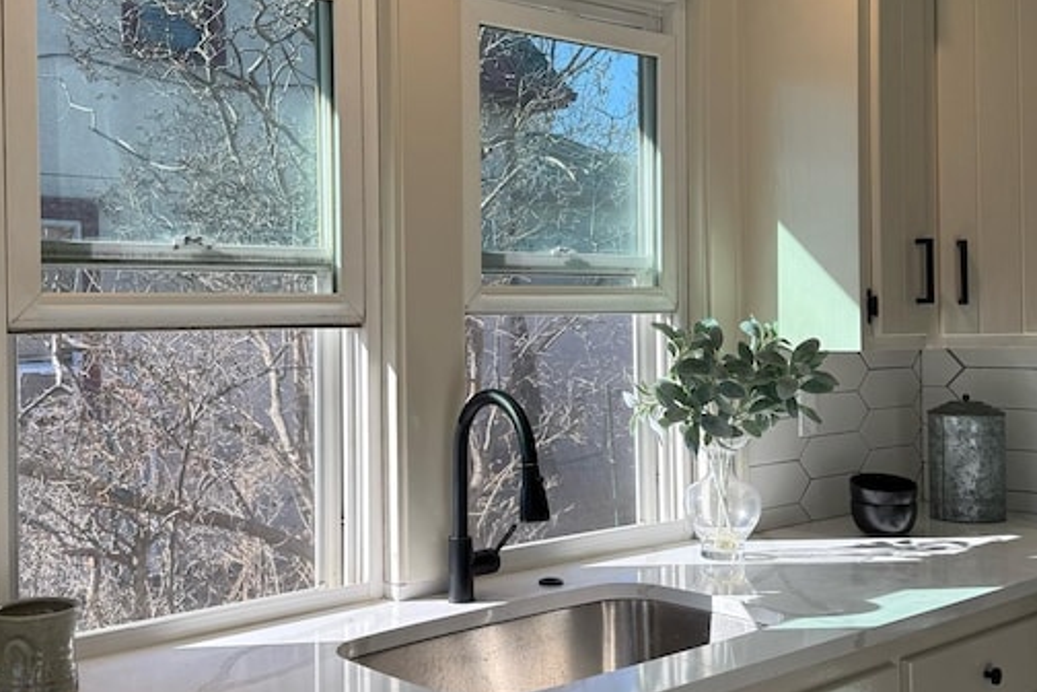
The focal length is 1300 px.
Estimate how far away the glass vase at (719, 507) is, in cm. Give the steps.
Endpoints: (707, 444), (737, 560)
Real span ~ 23.2 cm
Span in the image = sqrt((737 - 707)**2 + (560 - 444)**2) = 120 px
Distance from the camera = focal length * real span / span in the image = 1300 * 23.2 / 120 = 251.3 cm
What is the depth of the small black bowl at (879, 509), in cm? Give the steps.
Endpoints: (849, 505), (918, 505)
Real span ~ 15.0 cm
Span in the image = 918 - 849 = 69 px
Distance from the camera = focal length * real span / span in the image = 1300 * 15.0 / 69 = 282.6 cm
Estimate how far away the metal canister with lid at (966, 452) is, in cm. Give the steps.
Endpoints: (965, 396), (969, 524)
Real span ~ 29.9 cm
Span in the image = sqrt((969 - 965)**2 + (524 - 396)**2) = 128 px
Distance from the camera = focal length * real span / span in the image = 1300 * 29.9 / 128 = 303.7 cm
